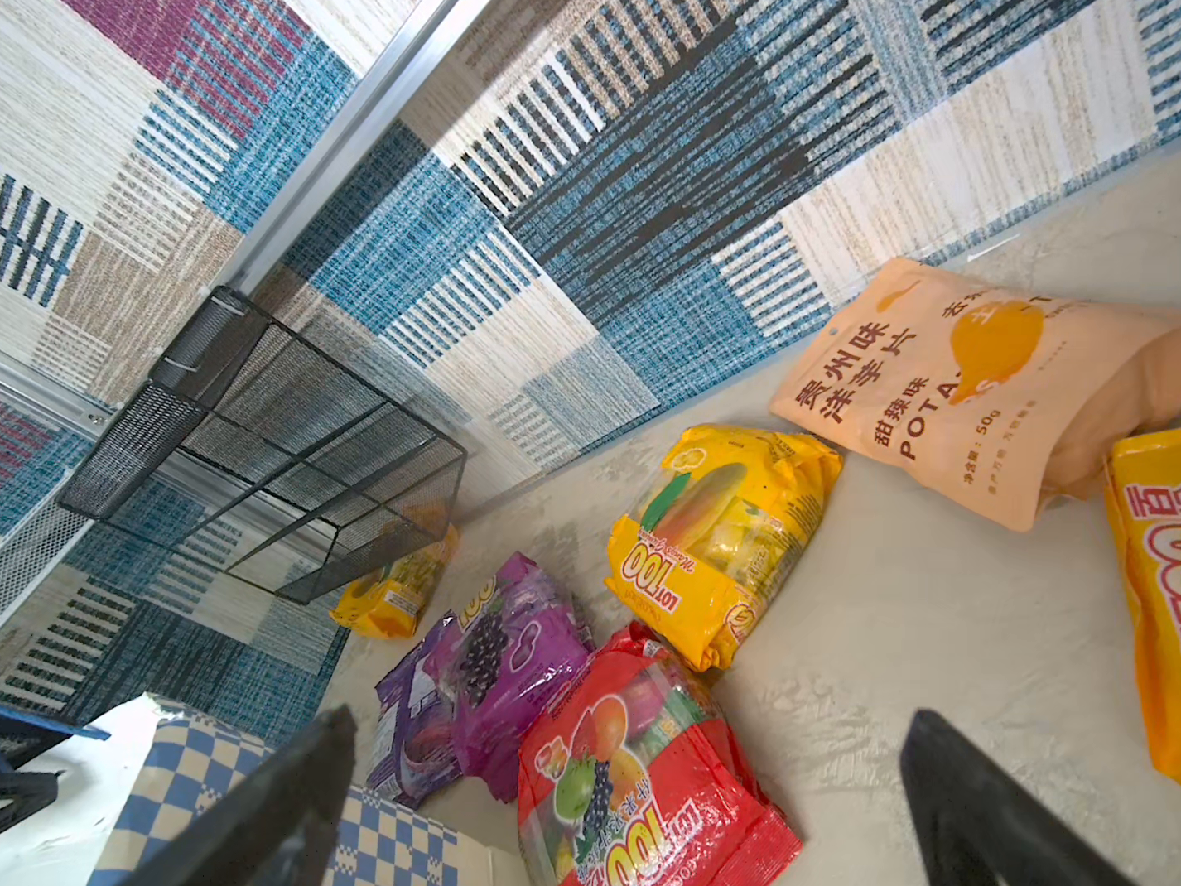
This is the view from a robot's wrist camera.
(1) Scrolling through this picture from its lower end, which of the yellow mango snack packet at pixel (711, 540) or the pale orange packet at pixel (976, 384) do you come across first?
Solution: the yellow mango snack packet
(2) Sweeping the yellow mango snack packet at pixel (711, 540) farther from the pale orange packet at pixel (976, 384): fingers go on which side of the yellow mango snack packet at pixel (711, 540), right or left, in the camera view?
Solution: right
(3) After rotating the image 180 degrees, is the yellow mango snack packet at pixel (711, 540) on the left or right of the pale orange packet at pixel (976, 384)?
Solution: right
